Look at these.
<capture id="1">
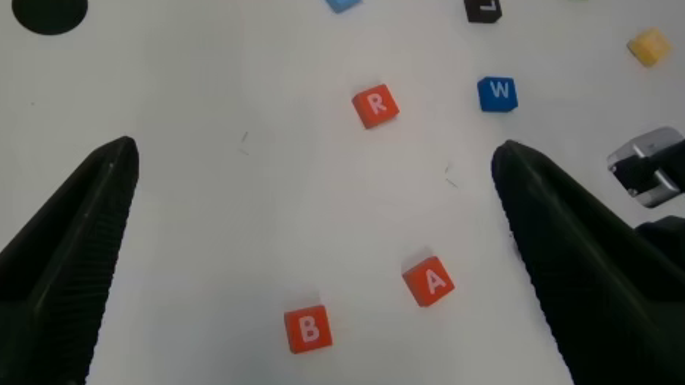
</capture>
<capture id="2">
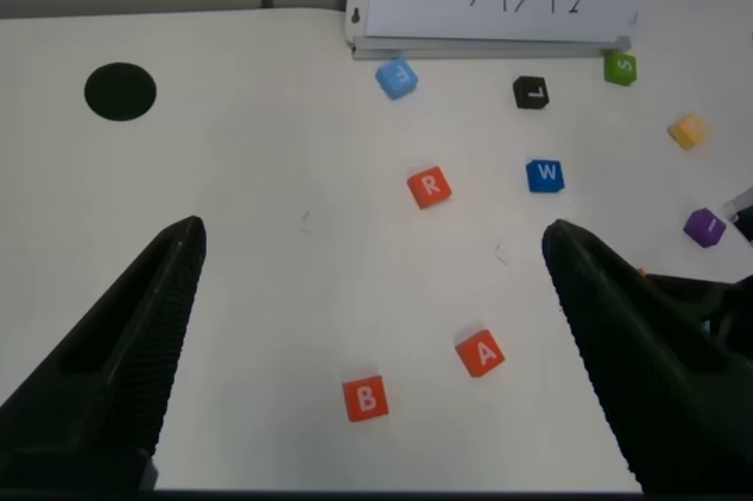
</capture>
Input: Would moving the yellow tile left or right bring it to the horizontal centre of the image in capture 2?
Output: left
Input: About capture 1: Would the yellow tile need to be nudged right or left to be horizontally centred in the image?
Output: left
